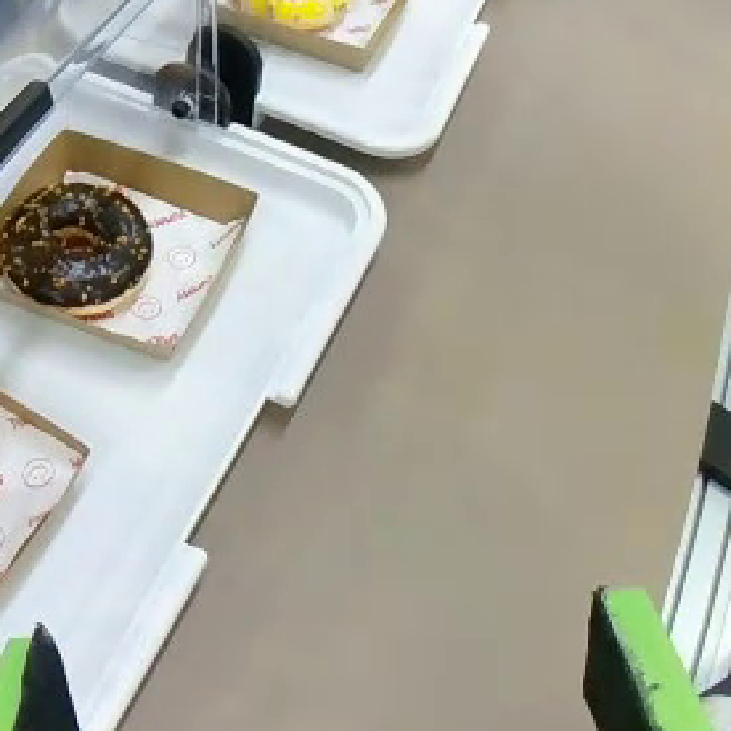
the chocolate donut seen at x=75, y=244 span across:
89 mm.
